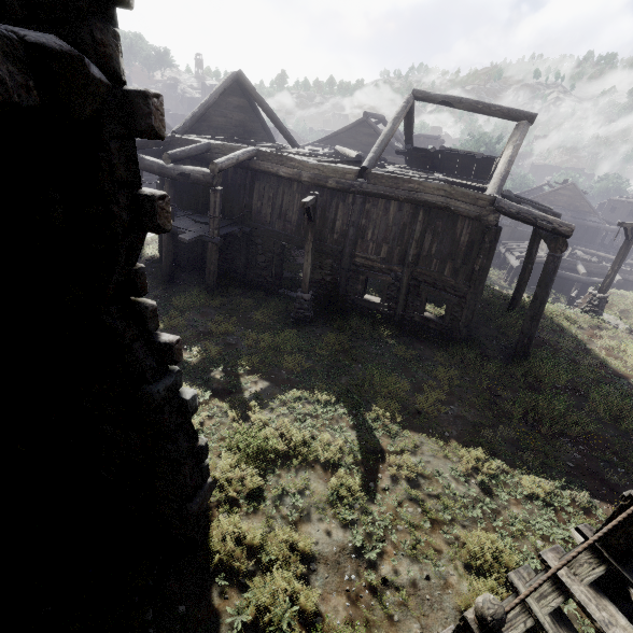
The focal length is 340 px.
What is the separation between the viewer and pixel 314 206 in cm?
1147

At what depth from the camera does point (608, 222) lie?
4260 cm

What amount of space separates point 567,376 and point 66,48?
14.3 m

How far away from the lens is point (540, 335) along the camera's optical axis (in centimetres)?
1460

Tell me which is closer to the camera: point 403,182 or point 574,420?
point 574,420

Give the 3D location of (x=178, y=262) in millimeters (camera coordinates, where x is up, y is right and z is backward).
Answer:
(2777, -7055, -17582)

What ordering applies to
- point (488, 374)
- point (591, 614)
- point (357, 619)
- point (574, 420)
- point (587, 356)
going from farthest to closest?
1. point (587, 356)
2. point (488, 374)
3. point (574, 420)
4. point (357, 619)
5. point (591, 614)

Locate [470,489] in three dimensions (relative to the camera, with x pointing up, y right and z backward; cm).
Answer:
(-374, 334, -743)

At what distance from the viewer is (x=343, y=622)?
4.93 m

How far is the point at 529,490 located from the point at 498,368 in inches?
200

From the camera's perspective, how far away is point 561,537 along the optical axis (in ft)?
21.8

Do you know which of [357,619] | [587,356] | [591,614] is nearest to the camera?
[591,614]

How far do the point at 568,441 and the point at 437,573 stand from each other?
571cm

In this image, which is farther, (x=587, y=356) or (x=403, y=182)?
(x=587, y=356)

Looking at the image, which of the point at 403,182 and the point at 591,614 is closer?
the point at 591,614

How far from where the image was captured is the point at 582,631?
5367 millimetres

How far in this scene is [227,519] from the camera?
19.6ft

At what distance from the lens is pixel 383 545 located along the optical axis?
6.23 m

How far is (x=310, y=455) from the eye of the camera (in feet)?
25.3

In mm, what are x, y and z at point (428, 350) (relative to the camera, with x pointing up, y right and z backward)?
(-1235, 4112, -12592)

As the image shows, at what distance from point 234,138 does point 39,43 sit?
1910 centimetres

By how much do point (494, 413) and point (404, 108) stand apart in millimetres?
12548

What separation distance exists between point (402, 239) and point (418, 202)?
4.51ft
